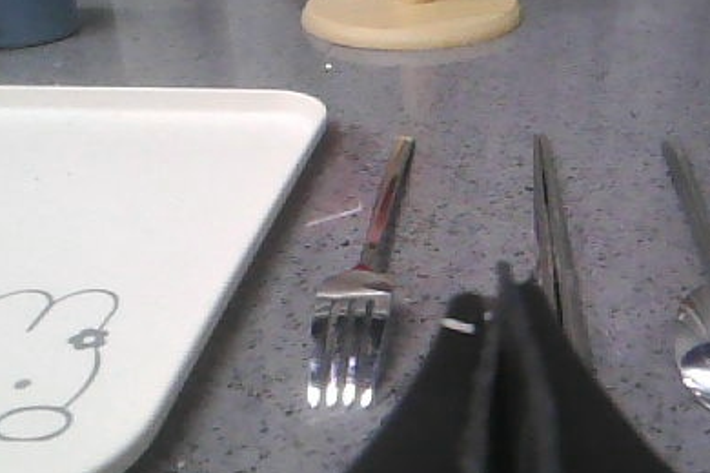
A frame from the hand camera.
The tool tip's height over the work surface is 9.8 centimetres.
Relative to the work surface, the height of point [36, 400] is 0.0 centimetres.
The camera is 17.2 centimetres above the work surface.
